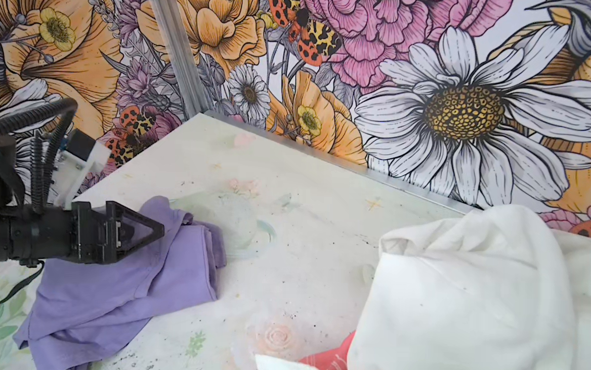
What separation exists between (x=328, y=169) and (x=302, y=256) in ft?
0.65

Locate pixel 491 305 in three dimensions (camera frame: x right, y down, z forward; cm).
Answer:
(15.6, 9.2, 26.5)

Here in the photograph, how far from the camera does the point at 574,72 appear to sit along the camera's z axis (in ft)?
1.33

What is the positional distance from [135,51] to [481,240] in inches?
29.59

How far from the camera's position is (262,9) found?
0.64m

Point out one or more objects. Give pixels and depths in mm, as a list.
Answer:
- white shirt (479,320): 257 mm

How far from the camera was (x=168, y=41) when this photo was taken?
0.81m

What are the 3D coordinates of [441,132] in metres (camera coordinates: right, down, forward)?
(0.220, -0.070, 0.535)

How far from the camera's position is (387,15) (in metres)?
0.50

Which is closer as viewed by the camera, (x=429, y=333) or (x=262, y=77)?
(x=429, y=333)

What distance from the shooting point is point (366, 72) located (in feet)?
1.86

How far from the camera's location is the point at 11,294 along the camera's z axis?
1.645 feet

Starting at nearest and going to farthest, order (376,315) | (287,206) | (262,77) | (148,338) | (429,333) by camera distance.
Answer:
(429,333) < (376,315) < (148,338) < (287,206) < (262,77)

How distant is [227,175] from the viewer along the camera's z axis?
0.67 m

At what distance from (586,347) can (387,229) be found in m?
0.30

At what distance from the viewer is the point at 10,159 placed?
30.4cm

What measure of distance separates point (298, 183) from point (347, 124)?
5.36 inches

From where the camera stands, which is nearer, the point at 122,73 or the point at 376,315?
the point at 376,315
